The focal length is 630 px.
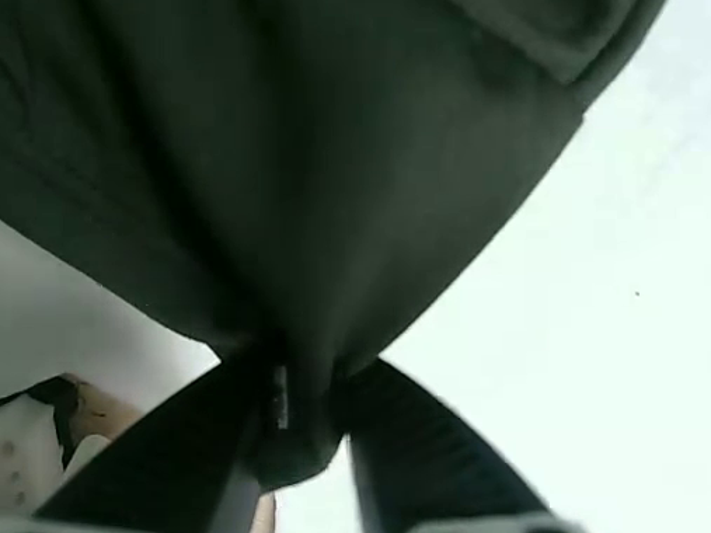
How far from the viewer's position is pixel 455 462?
0.311 ft

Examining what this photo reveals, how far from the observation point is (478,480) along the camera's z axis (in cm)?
9.0

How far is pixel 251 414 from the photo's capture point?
0.358 feet

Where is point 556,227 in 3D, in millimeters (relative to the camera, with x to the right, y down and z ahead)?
(51, -10, 164)

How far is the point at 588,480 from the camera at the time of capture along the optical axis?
19.8 cm

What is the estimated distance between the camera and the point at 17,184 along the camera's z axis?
5.58 inches

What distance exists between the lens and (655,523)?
0.206 m

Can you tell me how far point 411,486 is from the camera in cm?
9.0

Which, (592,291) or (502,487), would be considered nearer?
(502,487)

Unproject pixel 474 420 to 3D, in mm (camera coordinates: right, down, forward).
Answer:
(35, 45, 188)

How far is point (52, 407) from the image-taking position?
0.589ft

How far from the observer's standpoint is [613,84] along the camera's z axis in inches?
5.87

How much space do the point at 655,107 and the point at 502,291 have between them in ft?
0.189

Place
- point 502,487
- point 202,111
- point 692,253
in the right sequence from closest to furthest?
point 502,487, point 202,111, point 692,253

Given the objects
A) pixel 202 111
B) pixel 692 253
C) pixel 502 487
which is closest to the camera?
pixel 502 487

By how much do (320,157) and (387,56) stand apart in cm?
2.5

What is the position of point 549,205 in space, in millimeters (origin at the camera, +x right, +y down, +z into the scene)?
(49, -15, 161)

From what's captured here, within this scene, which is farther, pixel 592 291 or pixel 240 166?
pixel 592 291

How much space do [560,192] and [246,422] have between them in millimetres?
99

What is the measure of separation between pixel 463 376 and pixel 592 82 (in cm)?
8.5

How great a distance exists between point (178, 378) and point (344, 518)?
71mm
